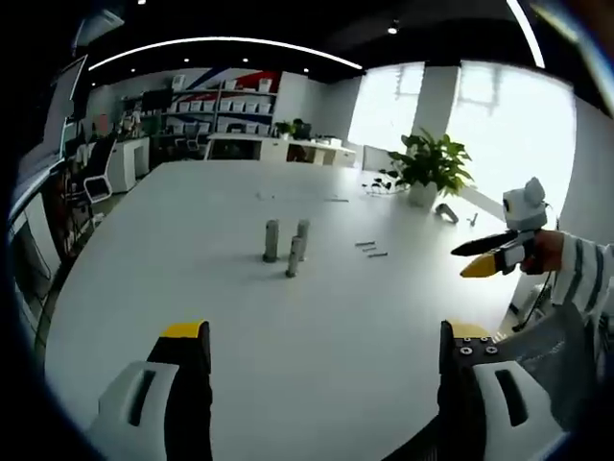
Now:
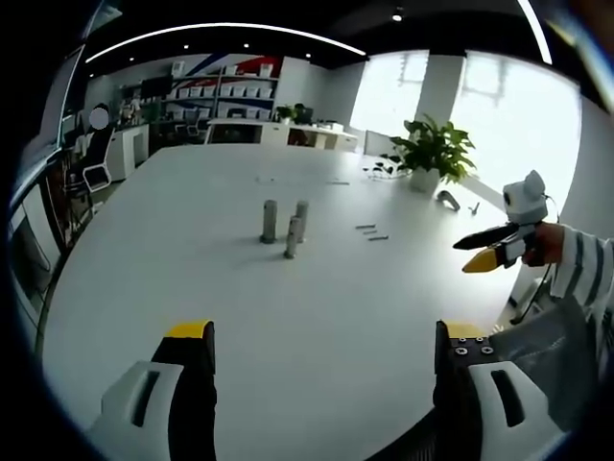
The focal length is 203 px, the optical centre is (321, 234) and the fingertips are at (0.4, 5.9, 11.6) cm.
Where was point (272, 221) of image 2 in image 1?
[274, 240]
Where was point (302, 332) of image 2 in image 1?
[304, 347]
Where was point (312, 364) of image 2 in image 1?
[313, 376]
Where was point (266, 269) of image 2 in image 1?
[268, 287]
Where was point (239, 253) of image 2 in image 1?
[240, 270]
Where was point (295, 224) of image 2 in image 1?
[297, 244]
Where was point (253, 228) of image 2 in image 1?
[255, 246]
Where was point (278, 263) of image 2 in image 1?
[280, 282]
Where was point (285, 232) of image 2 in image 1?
[287, 252]
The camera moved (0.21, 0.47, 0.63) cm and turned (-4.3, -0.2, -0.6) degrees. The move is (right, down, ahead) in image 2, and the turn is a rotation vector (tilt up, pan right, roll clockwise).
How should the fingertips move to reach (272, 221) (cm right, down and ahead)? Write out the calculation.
In image 1: (274, 240)
Lens distortion: small
With the camera's turn undone = (274, 240) rotated by (4.3, 0.2, 0.6) degrees = (275, 224)
Shift in x = 275 − 272 = 3 px, too small to triangulate
Depth by eye ≈ 29.4 cm
Right of the camera = (x − centre x) × depth ÷ focal length = (272 − 321) × 29.4 ÷ 203 = -7.1 cm
Down from the camera = (y − centre y) × depth ÷ focal length = (221 − 234) × 29.4 ÷ 203 = -1.9 cm
From the fingertips = (right, down, depth) − fingertips = (-7.1, -1.9, 29.4) − (0.4, 5.9, 11.6) = (-7.5, -7.8, 17.8) cm
Between the fingers? no
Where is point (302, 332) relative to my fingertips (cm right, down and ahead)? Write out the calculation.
In image 1: (304, 347)
Lens distortion: too large to triangulate
Depth by eye ≈ 19.5 cm
Right of the camera ≈ -2.0 cm
Down from the camera ≈ 10.3 cm
From the fingertips = (right, down, depth) − fingertips = (-2.0, 10.3, 19.5) − (0.4, 5.9, 11.6) = (-2.4, 4.4, 7.9) cm
Between the fingers? no
